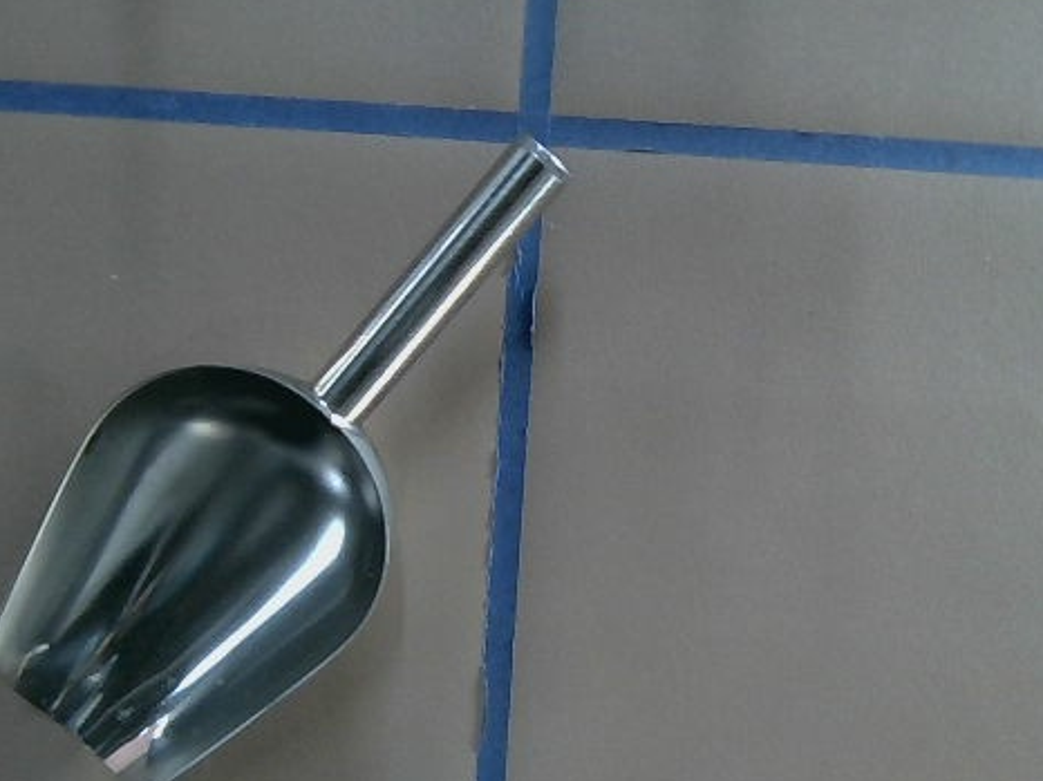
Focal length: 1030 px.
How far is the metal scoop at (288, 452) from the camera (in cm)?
31.5
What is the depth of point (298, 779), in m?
0.348
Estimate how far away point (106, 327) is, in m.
0.339
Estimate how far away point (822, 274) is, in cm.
34.1
